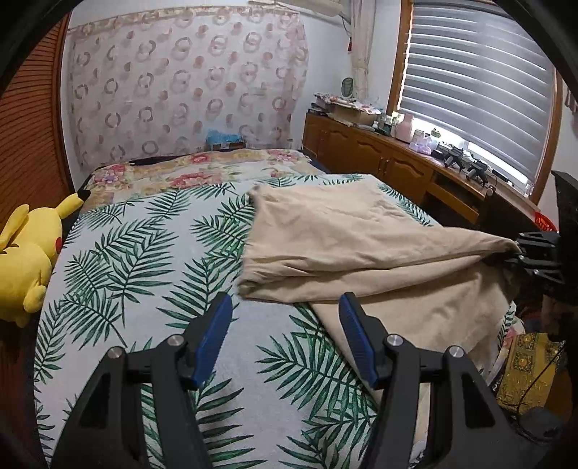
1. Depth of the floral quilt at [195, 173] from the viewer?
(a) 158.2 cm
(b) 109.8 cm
b
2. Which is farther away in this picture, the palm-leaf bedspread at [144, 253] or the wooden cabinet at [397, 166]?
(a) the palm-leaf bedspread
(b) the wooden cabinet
b
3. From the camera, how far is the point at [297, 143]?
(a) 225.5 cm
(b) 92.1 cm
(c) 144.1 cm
a
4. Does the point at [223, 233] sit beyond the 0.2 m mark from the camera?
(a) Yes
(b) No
a
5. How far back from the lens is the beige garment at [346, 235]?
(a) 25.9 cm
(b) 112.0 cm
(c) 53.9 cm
a
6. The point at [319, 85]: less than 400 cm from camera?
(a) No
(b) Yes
b
